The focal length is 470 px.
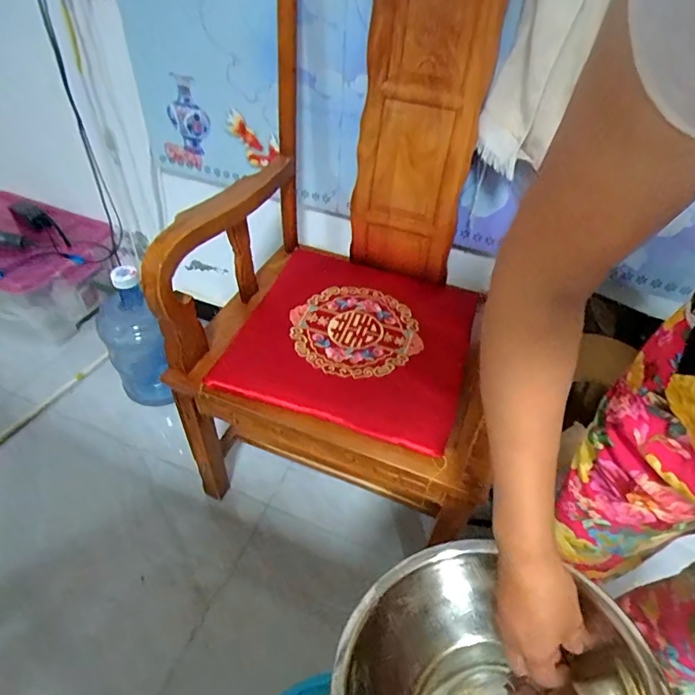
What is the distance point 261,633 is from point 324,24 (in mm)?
1201

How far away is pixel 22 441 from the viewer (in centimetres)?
116.6

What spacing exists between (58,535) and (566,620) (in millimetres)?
1038

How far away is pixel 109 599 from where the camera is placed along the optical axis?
91.9 centimetres

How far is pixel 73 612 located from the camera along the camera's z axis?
88.5cm

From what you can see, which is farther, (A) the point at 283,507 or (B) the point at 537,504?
(A) the point at 283,507

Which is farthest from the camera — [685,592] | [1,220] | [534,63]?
[1,220]

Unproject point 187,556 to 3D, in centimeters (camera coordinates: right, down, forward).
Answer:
(-34.6, 45.2, 101.8)

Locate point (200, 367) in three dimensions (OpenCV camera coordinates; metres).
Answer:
(-0.261, 0.036, 0.833)

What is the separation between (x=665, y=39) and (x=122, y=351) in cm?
117.1

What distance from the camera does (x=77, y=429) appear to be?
1.213 m

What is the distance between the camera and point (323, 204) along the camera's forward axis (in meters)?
1.067

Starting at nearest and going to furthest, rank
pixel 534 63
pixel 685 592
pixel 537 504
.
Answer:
pixel 537 504, pixel 685 592, pixel 534 63

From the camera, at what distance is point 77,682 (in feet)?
2.786

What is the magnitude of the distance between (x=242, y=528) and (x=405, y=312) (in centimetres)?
62.2

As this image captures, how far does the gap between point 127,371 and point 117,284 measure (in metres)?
0.243

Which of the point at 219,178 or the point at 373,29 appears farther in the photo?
the point at 219,178

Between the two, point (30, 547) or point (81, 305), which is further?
point (81, 305)

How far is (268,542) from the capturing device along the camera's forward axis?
1062 millimetres

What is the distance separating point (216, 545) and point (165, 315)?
0.613 m

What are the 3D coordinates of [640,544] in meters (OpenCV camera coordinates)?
(0.356, 0.239, 0.572)

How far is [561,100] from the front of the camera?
2.224 ft

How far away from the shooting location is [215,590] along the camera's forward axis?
100.1cm
